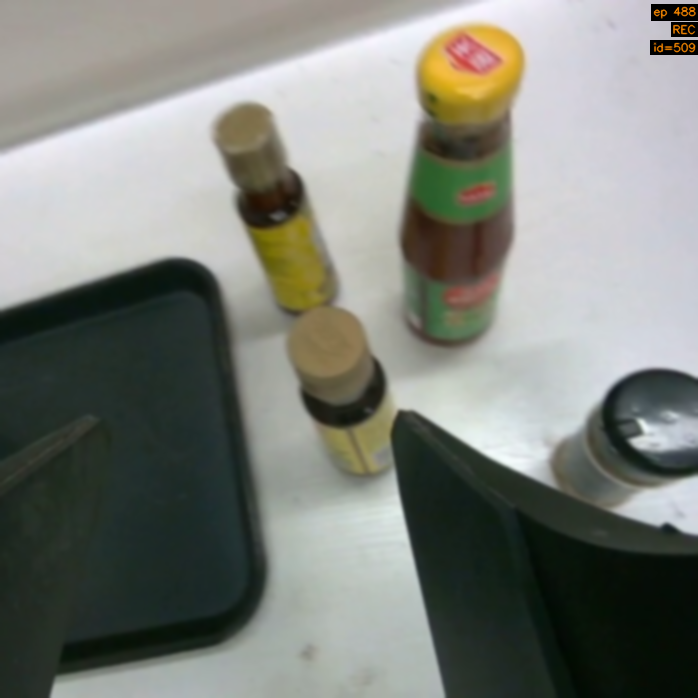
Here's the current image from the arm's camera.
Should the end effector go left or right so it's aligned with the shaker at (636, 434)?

right

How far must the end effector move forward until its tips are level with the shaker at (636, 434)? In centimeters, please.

2.8 centimetres

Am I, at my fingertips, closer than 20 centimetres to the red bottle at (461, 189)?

yep

